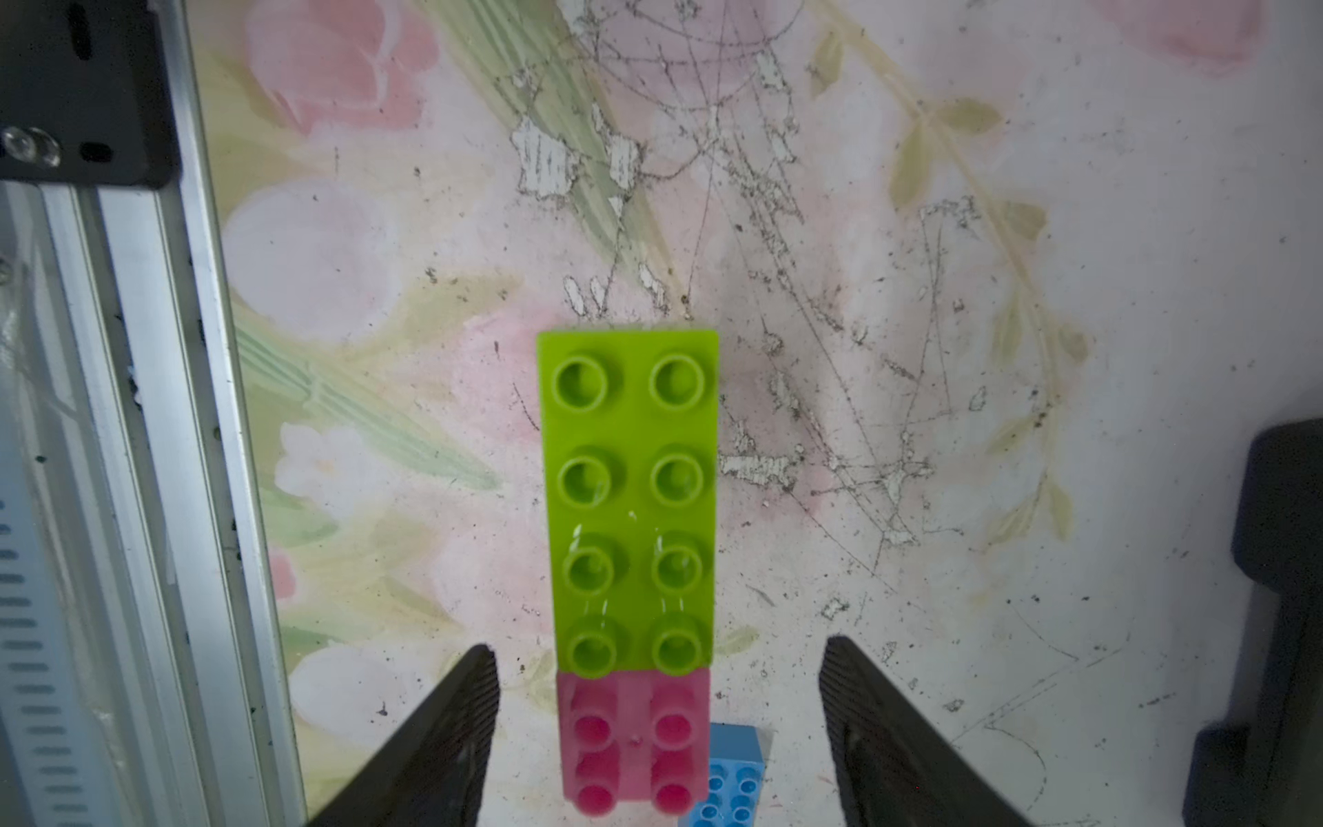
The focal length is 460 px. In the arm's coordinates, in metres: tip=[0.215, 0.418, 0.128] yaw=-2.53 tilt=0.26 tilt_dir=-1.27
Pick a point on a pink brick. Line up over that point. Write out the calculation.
Pink brick: pixel (636, 730)
Where the gripper would land: (658, 668)
Offset right in the image ≈ -0.004 m
Offset up in the image ≈ -0.012 m
Image right, in the arm's axes = (cos(yaw), sin(yaw)) = (cos(-2.53), sin(-2.53)) = (-0.819, -0.574)
Image up, in the arm's axes = (-sin(yaw), cos(yaw)) = (0.574, -0.819)
Move = offset right × image right + offset up × image up = -0.004 × (-0.819, -0.574) + (-0.012) × (0.574, -0.819) = (-0.004, 0.012) m
Goal = tip + move = (0.215, 0.418) + (-0.004, 0.012) = (0.211, 0.430) m
Distance to move = √((-0.004)² + 0.012²) = 0.013 m
Lined up already (within 0.02 m)? 0.013 < 0.02, so yes
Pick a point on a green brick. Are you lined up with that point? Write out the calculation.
Green brick: pixel (627, 383)
Where the gripper would land: (658, 668)
Offset right in the image ≈ -0.006 m
Offset up in the image ≈ 0.056 m
Image right, in the arm's axes = (cos(yaw), sin(yaw)) = (cos(-2.53), sin(-2.53)) = (-0.819, -0.574)
Image up, in the arm's axes = (-sin(yaw), cos(yaw)) = (0.574, -0.819)
Move = offset right × image right + offset up × image up = -0.006 × (-0.819, -0.574) + 0.056 × (0.574, -0.819) = (0.037, -0.042) m
Goal = tip + move = (0.215, 0.418) + (0.037, -0.042) = (0.252, 0.376) m
Distance to move = √(0.037² + (-0.042)²) = 0.056 m
Lined up (within 0.02 m)? 0.056 ≥ 0.02, so no
